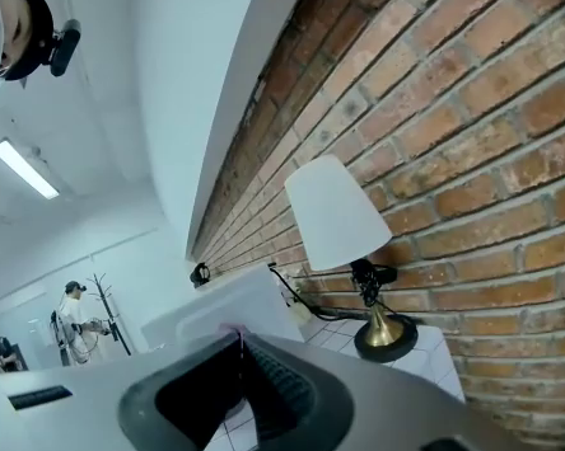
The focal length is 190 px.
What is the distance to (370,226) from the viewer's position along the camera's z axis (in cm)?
30.0

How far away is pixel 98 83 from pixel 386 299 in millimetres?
2473

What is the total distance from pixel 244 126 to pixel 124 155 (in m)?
2.519

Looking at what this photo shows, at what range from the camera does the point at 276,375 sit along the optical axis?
7.1 cm

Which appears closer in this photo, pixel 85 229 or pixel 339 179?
pixel 339 179

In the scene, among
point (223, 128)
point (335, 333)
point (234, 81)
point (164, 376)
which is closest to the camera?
point (164, 376)

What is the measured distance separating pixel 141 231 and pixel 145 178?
0.981m

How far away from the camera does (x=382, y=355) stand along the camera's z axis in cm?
30.9

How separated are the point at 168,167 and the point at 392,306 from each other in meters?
1.521

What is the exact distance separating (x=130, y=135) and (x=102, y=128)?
0.371 meters

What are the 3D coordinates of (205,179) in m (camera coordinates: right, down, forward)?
(-0.343, -0.215, 0.818)

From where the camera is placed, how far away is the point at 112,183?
234.0 cm

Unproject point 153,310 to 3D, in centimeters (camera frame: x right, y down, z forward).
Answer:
(-191.7, 130.3, 231.0)

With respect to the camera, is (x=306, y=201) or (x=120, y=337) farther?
(x=120, y=337)

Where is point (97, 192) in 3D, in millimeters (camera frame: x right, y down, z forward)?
(-2989, -627, 2248)

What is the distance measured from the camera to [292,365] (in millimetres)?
69

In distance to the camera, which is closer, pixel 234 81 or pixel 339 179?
pixel 339 179

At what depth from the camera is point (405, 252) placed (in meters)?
0.375

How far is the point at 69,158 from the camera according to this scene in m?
1.410

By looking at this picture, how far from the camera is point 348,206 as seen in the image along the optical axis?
30.4 cm

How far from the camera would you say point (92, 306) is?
1.832 m

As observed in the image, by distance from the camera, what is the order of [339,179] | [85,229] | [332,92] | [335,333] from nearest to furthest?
[339,179]
[332,92]
[335,333]
[85,229]

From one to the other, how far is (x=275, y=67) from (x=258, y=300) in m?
0.577
